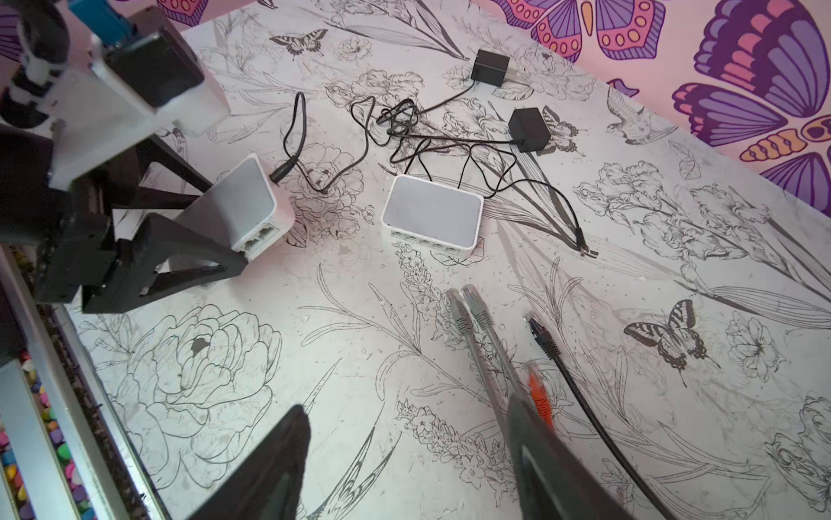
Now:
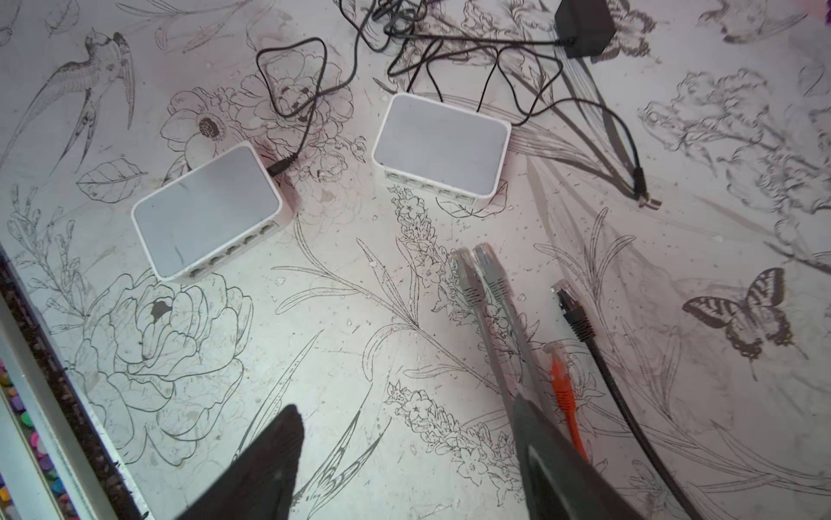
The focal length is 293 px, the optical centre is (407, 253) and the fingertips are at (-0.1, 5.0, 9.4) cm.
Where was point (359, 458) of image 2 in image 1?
[374, 470]
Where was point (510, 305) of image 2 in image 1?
[493, 332]
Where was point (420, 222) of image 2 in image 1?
[419, 269]
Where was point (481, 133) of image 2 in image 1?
[461, 203]
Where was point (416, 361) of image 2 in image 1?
[420, 382]
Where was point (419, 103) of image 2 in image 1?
[415, 182]
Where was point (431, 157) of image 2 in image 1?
[426, 219]
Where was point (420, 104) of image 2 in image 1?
[415, 182]
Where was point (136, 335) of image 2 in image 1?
[176, 368]
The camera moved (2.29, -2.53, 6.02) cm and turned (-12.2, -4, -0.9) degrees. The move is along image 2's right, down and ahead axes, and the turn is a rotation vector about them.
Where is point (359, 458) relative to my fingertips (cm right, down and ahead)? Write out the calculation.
In image 1: (374, 470)
Lens distortion: small
Corrected for the turn = (374, 470) rotated by (12.2, 4, 0.9) degrees = (395, 384)
Disparity in y = 384 - 458 = -74 px
Pixels from centre = 384 - 253 = 131 px
Depth = (focal length * move down - pixels from centre * move ahead) / disparity = (293 * (-2.53) - 131 * 6.02) / (-74) = (-741.29 - 788.62) / (-74) = -1529.91 / (-74) = 20.7 cm
Right of the camera: about -3.4 cm
Down from the camera: about 13.6 cm
Offset = (right, down, depth) - fingertips = (-3.4, 13.6, 20.7) - (-0.1, 5.0, 9.4) = (-3.3, 8.6, 11.3) cm
Between the fingers? no
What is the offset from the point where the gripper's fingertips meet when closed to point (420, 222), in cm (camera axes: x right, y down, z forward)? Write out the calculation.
In image 1: (419, 269)
Lens distortion: small
Corrected for the turn = (419, 269) rotated by (12.2, 4, 0.9) degrees = (440, 206)
Disparity in x = 440 - 420 = 20 px
Pixels from centre = 440 - 407 = 33 px
Depth = (focal length * move right - pixels from centre * move ahead) / disparity = (293 * 2.29 - 33 * 6.02) / 20 = (670.97 - 198.66) / 20 = 472.31 / 20 = 23.6 cm
Right of the camera: about 1.1 cm
Down from the camera: about -2.3 cm
Offset = (right, down, depth) - fingertips = (1.1, -2.3, 23.6) - (-0.1, 5.0, 9.4) = (1.2, -7.3, 14.2) cm
Between the fingers? no
